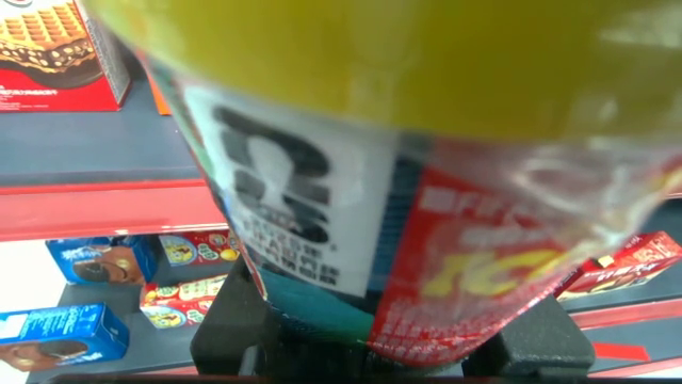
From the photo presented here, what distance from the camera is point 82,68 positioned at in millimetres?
262

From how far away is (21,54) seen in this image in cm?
24.8

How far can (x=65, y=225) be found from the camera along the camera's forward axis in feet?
0.773

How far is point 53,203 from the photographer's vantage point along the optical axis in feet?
0.758

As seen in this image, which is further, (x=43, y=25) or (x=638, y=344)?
(x=638, y=344)

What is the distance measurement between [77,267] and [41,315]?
0.091m

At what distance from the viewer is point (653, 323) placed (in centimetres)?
71.1

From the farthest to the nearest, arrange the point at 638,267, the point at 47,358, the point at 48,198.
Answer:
the point at 638,267 → the point at 47,358 → the point at 48,198

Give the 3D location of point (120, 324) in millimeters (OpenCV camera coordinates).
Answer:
(-336, 196, 522)

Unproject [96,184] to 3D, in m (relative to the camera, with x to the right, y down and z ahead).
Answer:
(-0.171, -0.008, 0.240)

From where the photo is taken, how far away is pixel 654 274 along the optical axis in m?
0.703

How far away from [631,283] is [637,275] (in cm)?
3.2

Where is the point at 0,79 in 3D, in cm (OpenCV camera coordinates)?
(-25.5, -8.5, 25.8)

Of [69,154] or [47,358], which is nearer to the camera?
[69,154]

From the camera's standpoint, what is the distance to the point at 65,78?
0.264 meters

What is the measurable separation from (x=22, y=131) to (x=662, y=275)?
3.580ft

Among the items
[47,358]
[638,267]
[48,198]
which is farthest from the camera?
[638,267]

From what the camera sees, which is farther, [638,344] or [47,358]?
[638,344]

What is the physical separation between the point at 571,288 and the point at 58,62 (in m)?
0.810

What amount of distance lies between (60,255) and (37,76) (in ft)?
1.242

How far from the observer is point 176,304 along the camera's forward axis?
531 mm

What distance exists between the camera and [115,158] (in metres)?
0.255

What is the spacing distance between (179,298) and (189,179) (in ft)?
1.154
